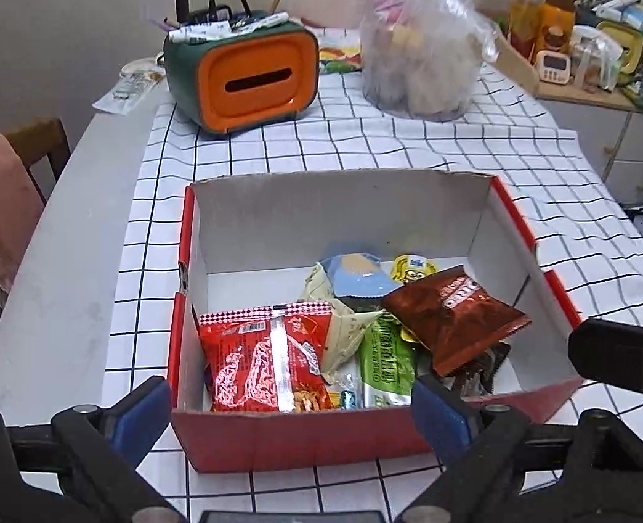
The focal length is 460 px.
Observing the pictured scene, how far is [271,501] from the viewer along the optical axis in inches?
11.46

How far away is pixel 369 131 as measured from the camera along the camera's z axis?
63.7cm

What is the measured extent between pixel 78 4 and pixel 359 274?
87.8 centimetres

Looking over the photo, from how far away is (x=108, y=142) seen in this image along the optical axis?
0.61m

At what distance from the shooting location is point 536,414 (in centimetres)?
29.4

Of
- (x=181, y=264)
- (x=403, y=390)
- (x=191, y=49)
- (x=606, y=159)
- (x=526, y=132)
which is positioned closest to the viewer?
(x=181, y=264)

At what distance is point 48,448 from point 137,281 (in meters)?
0.37

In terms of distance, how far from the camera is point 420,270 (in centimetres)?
43.6

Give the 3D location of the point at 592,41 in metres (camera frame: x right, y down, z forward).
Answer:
(0.570, -0.457, 0.760)

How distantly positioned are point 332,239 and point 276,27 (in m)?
0.34

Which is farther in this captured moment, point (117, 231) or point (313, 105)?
point (313, 105)

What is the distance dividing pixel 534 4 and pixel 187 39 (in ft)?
2.27

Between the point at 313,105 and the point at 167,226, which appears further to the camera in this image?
the point at 313,105

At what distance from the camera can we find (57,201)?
1.679 ft

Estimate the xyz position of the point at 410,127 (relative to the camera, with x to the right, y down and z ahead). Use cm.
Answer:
(13.0, -19.3, 64.1)

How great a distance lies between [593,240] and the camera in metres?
0.50

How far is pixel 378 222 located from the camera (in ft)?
1.39

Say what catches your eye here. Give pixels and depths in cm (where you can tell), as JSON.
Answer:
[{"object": "light blue packet", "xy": [355, 271], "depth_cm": 40.0}, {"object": "clear plastic bag", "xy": [420, 59]}, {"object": "orange tissue box", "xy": [253, 78], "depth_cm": 57.7}, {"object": "red snack bag", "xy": [266, 362], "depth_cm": 30.3}, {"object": "yellow packet", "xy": [413, 268]}, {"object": "pale pointed packet", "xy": [347, 330], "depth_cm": 34.7}]
